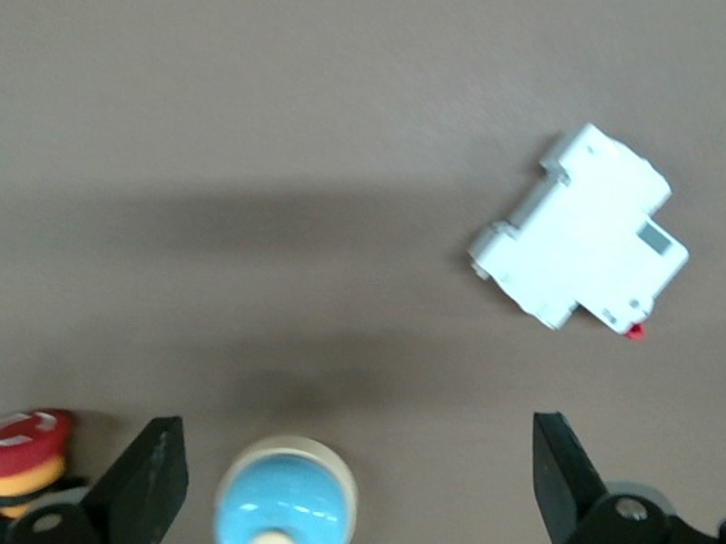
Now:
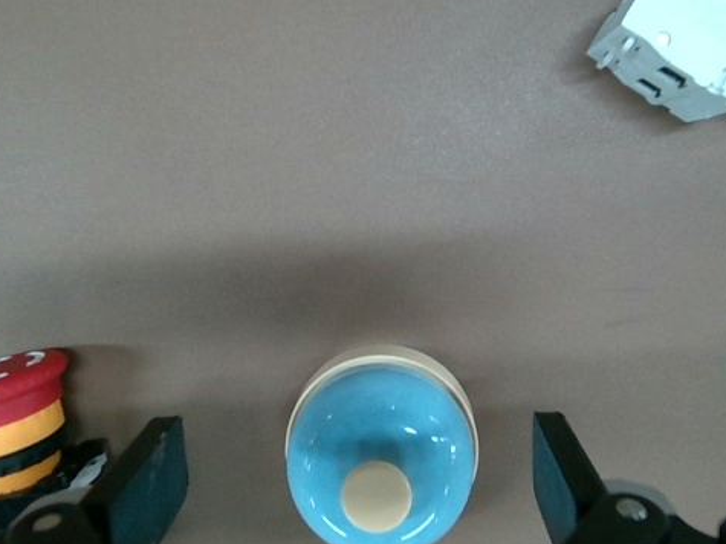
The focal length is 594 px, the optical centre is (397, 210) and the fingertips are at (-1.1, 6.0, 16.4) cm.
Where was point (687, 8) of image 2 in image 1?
[524, 259]
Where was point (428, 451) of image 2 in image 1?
[312, 523]
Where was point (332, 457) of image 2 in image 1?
[246, 521]
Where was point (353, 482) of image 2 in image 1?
[258, 540]
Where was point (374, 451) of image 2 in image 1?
[275, 521]
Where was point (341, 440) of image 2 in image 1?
[254, 511]
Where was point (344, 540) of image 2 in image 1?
out of view
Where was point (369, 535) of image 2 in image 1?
out of view
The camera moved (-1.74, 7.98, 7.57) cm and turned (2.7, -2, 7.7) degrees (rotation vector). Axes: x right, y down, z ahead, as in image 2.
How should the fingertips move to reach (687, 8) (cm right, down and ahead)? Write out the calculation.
Match in image 1: (524, 259)
Lens distortion: small
With the camera's turn undone = (524, 259) rotated by (-2.7, 2, -7.7) degrees = (554, 269)
Shift in y = 269 - 8 = 261 px
Pixels from centre = 269 - 210 = 59 px
Depth = (focal length * move down - pixels from centre * move ahead) / shift = (594 * 7.98 - 59 * 7.57) / 261 = (4740.12 - 446.63) / 261 = 4293.49 / 261 = 16.5 cm
Right of the camera = (x - centre x) * depth / focal length = (687 - 397) * 16.5 / 594 = 8.1 cm
Down from the camera = (y - centre y) * depth / focal length = (8 - 210) * 16.5 / 594 = -5.6 cm
From the fingertips = (right, down, depth) - fingertips = (8.1, -5.6, 16.5) - (-1.1, 6.0, 16.4) = (9.2, -11.6, 0.1) cm
Would the fingertips close on that exact spot? no
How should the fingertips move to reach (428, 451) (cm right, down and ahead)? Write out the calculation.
Match in image 1: (312, 523)
Lens distortion: small
With the camera's turn undone = (312, 523) rotated by (-2.7, 2, -7.7) degrees = (377, 566)
Shift in y = 566 - 451 = 115 px
Pixels from centre = 566 - 210 = 356 px
Depth = (focal length * move down - pixels from centre * move ahead) / shift = (594 * 7.98 - 356 * 7.57) / 115 = (4740.12 - 2694.92) / 115 = 2045.2 / 115 = 17.8 cm
Right of the camera = (x - centre x) * depth / focal length = (428 - 397) * 17.8 / 594 = 0.9 cm
Down from the camera = (y - centre y) * depth / focal length = (451 - 210) * 17.8 / 594 = 7.2 cm
From the fingertips = (right, down, depth) - fingertips = (0.9, 7.2, 17.8) - (-1.1, 6.0, 16.4) = (2.0, 1.2, 1.4) cm
Would the fingertips close on that exact spot? maybe
